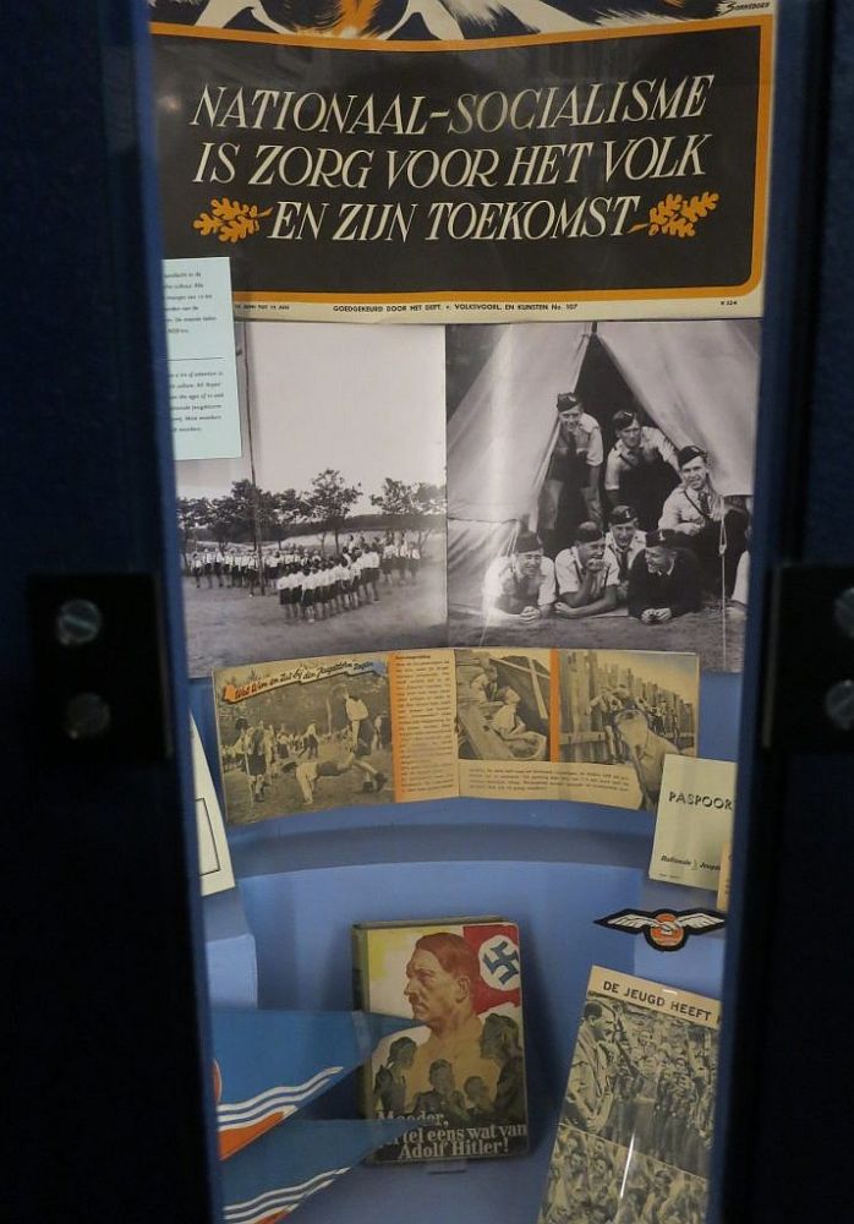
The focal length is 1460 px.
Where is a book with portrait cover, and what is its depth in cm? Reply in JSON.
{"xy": [445, 1037], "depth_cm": 139.1}
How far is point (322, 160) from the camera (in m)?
1.298
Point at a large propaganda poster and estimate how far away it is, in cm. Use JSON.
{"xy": [470, 168], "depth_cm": 131.1}
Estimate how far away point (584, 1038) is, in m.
1.388
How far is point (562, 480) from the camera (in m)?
1.372
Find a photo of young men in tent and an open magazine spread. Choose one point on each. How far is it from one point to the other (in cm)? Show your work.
Photo of young men in tent: at (602, 484), depth ≈ 136.8 cm
Open magazine spread: at (453, 730), depth ≈ 142.2 cm
Gap across the image ≈ 27.2 cm
Depth gap = 142.2 − 136.8 = 5.4 cm
Total distance = √(gap across the image² + depth gap²) = √(27.2² + 5.4²) = 27.7 cm
